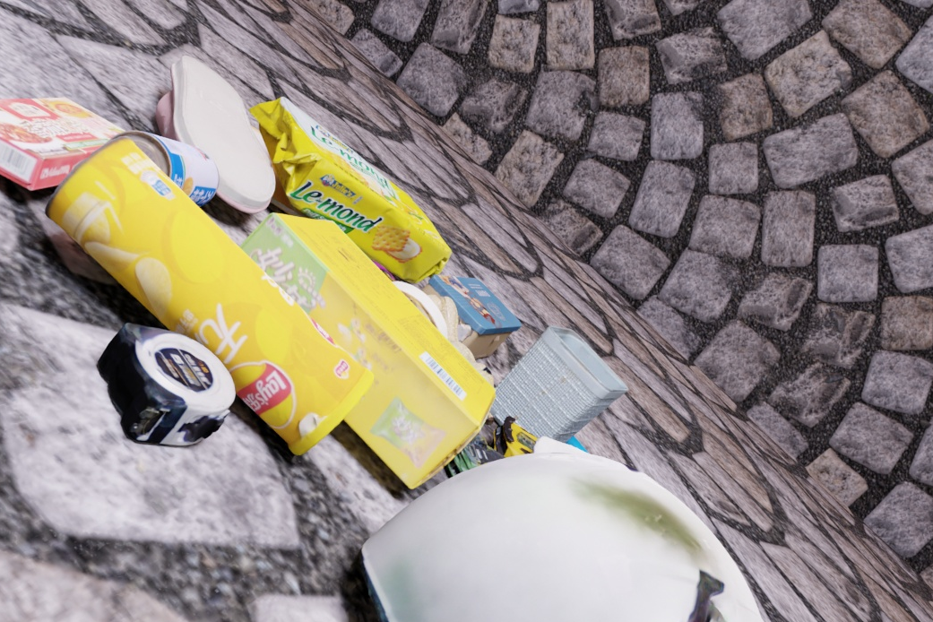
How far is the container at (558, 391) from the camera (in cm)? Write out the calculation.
Opposite edges: (498, 422), (582, 339)
Actual size across the line of sight ~ 12.2 cm
Apparent size = sqrt((582 - 498)**2 + (422 - 339)**2) = 118 px
Focal length ~ 820 px
Distance from the camera = focal length * actual size / apparent size = 820 * 12.2 / 118 = 84.8 cm
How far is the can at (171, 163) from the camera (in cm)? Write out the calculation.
Opposite edges: (123, 132), (209, 202)
Actual size across the line of sight ~ 8.6 cm
Apparent size = sqrt((209 - 123)**2 + (202 - 132)**2) = 111 px
Distance from the camera = focal length * actual size / apparent size = 820 * 8.6 / 111 = 63.5 cm
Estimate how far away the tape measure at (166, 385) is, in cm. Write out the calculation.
Opposite edges: (100, 375), (231, 375)
Actual size across the line of sight ~ 7.3 cm
Apparent size = 231 - 100 = 131 px
Distance from the camera = focal length * actual size / apparent size = 820 * 7.3 / 131 = 45.7 cm
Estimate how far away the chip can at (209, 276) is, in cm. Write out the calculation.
Opposite edges: (76, 166), (342, 421)
Actual size across the line of sight ~ 22.9 cm
Apparent size = sqrt((342 - 76)**2 + (421 - 166)**2) = 368 px
Distance from the camera = focal length * actual size / apparent size = 820 * 22.9 / 368 = 51.0 cm
